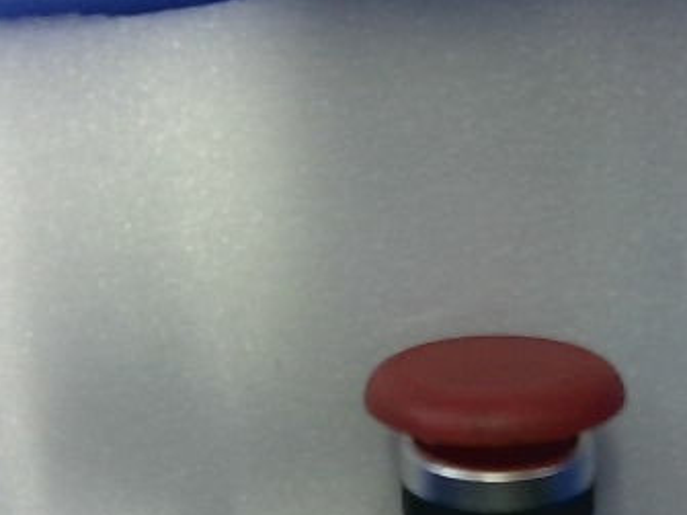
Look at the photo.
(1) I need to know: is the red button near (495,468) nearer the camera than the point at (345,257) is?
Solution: Yep.
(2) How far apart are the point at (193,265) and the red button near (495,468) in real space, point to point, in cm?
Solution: Somewhere around 6.2 cm.
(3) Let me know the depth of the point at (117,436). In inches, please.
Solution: Somewhere near 6.5 in.
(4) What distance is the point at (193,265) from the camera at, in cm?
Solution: It's about 16.2 cm away.
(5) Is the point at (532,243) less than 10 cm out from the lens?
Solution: Nope.
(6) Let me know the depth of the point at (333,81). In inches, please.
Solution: It's 6.2 in away.
